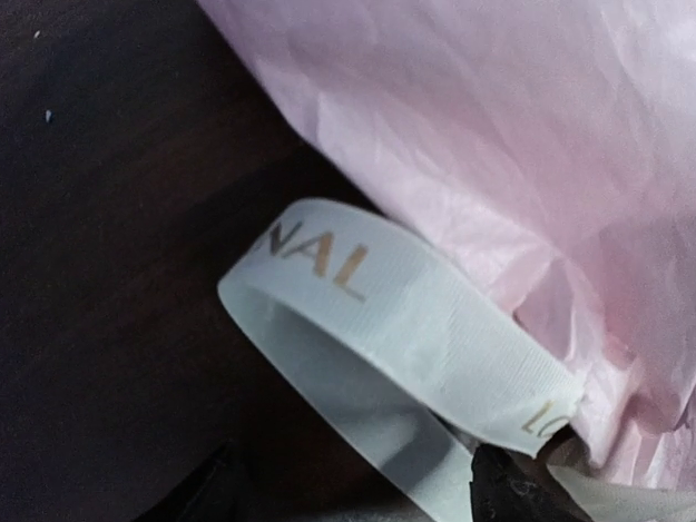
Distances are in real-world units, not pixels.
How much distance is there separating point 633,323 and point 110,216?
0.14 metres

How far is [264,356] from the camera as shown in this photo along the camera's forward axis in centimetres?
9.8

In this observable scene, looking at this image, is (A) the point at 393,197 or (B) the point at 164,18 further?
(B) the point at 164,18

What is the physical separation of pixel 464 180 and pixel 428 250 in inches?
0.59

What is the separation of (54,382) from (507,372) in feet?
0.41

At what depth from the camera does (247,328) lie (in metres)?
0.09

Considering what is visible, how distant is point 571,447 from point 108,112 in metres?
0.18

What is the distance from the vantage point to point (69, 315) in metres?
0.09

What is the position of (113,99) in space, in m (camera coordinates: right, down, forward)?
(-0.075, -0.052, 0.096)

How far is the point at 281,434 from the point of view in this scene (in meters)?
0.10

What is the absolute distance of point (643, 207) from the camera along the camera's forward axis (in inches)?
1.78

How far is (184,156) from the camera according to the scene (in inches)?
3.89

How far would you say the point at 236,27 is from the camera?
52 mm

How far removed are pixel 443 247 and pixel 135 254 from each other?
0.08m

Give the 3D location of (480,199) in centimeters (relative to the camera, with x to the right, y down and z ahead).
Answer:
(2.5, -1.2, 6.7)

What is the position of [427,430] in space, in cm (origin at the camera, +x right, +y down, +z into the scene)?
(2.3, 4.8, 9.8)

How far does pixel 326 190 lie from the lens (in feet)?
0.34

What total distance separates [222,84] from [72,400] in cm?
10.7

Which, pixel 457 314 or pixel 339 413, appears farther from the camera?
pixel 339 413

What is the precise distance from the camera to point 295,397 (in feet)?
0.32
